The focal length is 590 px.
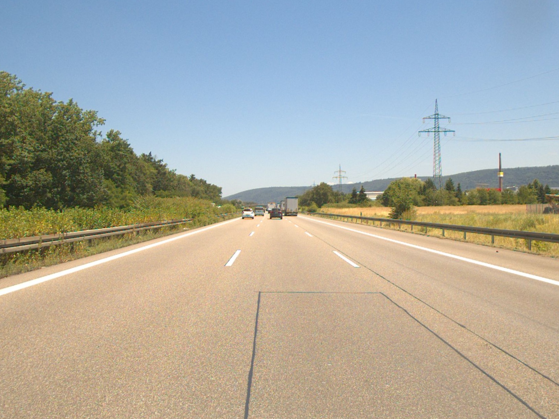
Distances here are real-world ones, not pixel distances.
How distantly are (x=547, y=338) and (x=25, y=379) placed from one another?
5.76m

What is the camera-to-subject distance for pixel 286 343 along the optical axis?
684 cm

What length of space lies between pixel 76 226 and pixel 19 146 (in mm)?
45561

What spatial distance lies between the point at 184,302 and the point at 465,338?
4.56m

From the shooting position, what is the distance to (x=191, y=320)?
8167 millimetres

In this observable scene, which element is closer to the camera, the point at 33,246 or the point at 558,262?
the point at 33,246

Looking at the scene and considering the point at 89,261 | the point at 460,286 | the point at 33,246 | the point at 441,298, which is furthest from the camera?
the point at 89,261

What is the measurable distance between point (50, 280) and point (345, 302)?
20.8 feet

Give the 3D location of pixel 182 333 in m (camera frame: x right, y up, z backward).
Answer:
(-1.18, -1.44, -7.27)

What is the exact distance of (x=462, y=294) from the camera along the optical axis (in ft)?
34.8

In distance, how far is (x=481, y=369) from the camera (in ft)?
18.8

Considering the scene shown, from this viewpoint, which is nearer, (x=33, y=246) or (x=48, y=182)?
(x=33, y=246)

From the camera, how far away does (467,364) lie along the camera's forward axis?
6.02m

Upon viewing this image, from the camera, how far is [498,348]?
6557 mm

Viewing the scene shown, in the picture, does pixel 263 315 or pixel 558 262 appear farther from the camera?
pixel 558 262

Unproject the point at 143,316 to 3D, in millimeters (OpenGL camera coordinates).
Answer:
(-1906, -1436, -8369)

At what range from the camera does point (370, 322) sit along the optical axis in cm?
808

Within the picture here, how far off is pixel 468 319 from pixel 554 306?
2030 millimetres

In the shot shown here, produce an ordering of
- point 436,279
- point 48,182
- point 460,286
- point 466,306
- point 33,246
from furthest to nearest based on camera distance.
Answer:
1. point 48,182
2. point 33,246
3. point 436,279
4. point 460,286
5. point 466,306

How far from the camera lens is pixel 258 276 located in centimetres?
1371

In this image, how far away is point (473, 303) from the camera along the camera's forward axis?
9991 mm

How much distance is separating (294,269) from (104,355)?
9363 millimetres

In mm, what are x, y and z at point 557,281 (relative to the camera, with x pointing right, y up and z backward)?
(6172, -1531, -13158)
